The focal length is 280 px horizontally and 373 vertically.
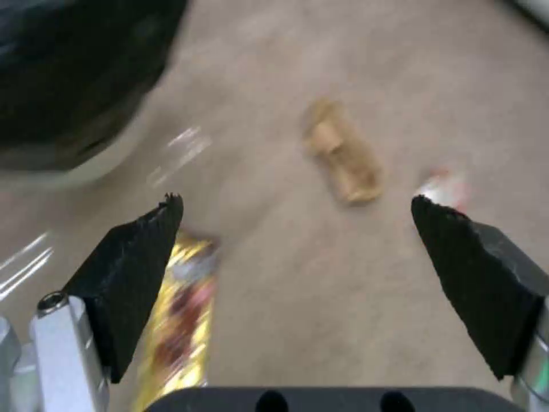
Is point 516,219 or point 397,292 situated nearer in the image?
point 397,292

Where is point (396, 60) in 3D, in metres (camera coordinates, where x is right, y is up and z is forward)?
(0.322, 0.291, 0.740)

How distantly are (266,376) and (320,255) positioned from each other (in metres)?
0.16

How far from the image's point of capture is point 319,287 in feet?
1.40

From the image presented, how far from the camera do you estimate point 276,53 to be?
63.1 centimetres

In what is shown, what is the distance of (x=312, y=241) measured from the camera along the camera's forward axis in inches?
18.02

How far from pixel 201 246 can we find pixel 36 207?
8.75 inches

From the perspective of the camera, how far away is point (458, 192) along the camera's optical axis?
57.4cm

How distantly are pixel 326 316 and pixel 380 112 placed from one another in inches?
15.59

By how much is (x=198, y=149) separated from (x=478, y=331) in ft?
1.47

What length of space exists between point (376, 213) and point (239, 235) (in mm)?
256

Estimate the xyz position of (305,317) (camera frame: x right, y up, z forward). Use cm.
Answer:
(4.4, -12.0, 40.3)

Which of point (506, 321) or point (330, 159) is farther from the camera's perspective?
point (330, 159)

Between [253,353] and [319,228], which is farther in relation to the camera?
[319,228]

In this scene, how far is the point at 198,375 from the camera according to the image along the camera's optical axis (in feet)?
1.07

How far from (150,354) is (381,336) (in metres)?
0.32

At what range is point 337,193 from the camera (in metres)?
0.51

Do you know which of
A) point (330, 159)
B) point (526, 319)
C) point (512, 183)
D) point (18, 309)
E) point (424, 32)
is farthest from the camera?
point (424, 32)

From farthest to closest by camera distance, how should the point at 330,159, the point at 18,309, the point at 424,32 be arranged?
1. the point at 424,32
2. the point at 330,159
3. the point at 18,309

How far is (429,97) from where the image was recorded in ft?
2.32

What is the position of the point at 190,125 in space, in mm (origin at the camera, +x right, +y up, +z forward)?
(-151, 108, 493)

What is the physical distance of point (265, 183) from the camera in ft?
1.58

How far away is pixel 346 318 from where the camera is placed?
41.9cm
